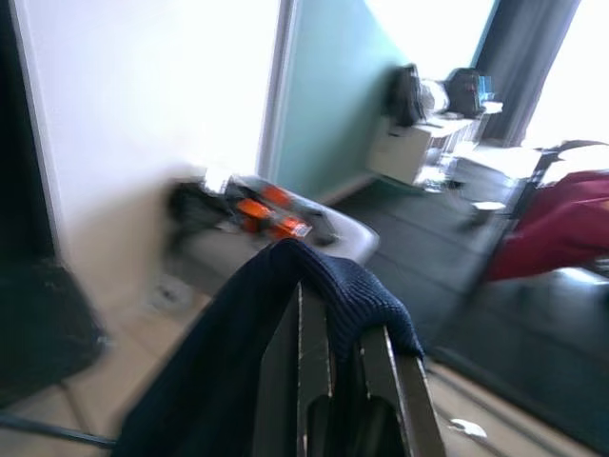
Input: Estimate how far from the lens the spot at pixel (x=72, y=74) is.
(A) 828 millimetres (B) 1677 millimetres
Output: (A)
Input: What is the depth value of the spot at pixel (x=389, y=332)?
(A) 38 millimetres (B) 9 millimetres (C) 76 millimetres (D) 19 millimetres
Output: (C)
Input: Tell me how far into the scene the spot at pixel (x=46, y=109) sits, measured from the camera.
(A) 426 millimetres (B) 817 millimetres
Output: (B)
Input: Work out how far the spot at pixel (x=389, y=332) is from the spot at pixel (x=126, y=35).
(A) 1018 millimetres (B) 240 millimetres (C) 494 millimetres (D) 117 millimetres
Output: (A)
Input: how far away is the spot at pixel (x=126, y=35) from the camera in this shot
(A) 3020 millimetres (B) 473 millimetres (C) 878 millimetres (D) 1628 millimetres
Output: (C)
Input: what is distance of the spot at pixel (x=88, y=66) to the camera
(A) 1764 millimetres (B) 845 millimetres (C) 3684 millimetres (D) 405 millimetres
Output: (B)
